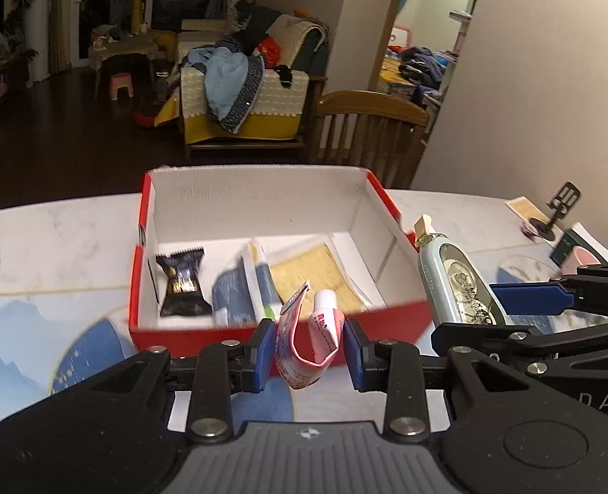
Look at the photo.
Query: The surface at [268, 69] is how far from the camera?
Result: Roughly 1689 millimeters
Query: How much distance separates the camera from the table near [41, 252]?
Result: Roughly 363 millimeters
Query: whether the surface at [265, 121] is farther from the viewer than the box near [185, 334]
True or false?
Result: True
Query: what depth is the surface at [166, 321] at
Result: Roughly 335 millimeters
